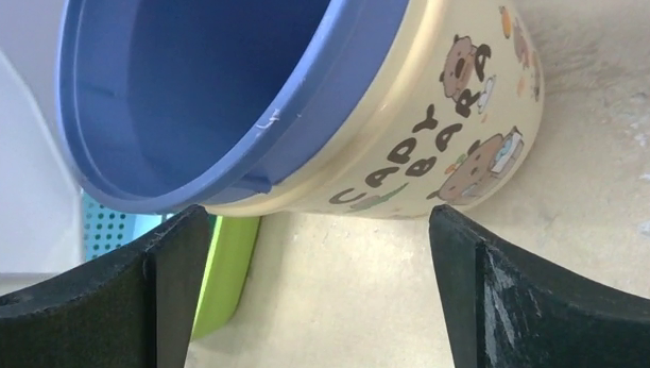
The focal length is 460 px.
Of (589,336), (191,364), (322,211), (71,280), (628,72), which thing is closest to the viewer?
(589,336)

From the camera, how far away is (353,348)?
45.9cm

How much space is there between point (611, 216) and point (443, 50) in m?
0.22

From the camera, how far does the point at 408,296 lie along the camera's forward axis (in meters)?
0.43

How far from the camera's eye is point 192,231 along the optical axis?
0.13m

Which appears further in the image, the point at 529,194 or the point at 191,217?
the point at 529,194

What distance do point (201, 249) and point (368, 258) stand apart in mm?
335

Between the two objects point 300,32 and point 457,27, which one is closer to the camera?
point 457,27

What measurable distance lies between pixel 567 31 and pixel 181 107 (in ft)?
1.03

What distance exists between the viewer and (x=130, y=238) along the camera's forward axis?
0.68 meters

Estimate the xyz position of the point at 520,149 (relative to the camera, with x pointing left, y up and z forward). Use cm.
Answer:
(-14.4, 2.6, 33.8)

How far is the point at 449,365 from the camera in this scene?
39.7 cm

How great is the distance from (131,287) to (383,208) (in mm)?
211

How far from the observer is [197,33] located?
341mm

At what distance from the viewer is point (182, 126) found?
31.8 cm

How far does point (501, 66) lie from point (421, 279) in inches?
8.82

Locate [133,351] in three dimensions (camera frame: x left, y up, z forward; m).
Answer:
(0.038, -0.033, 0.092)

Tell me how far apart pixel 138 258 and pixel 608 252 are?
1.126 ft

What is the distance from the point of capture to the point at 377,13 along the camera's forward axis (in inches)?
6.47

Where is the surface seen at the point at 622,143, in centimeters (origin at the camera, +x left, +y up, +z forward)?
(-22.0, 3.0, 33.8)

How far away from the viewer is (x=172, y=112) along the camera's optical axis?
0.32 m

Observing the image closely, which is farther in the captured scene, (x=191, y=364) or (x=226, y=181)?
(x=191, y=364)

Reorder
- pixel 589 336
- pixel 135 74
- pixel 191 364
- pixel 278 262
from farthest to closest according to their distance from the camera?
1. pixel 191 364
2. pixel 278 262
3. pixel 135 74
4. pixel 589 336
